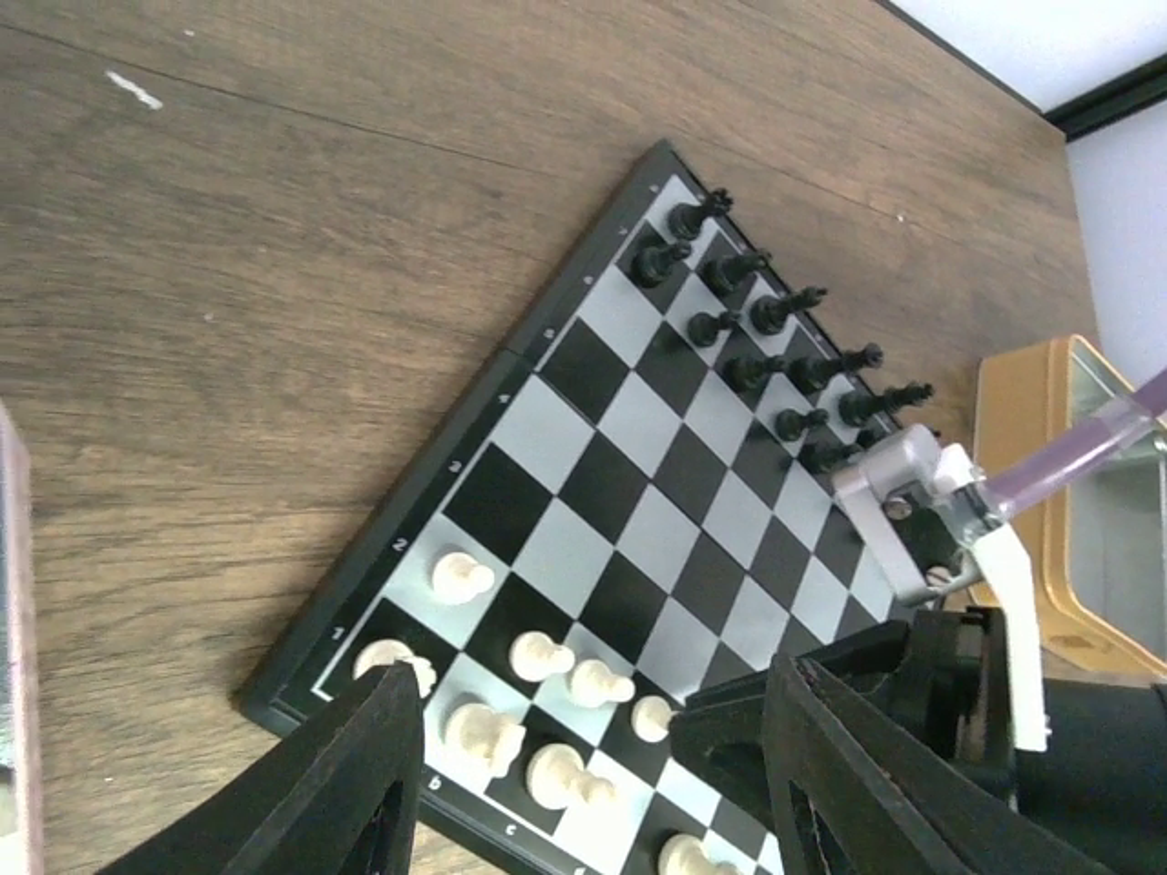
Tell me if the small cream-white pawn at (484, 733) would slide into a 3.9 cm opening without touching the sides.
yes
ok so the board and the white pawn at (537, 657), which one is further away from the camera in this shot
board
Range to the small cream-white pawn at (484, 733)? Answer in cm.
21.0
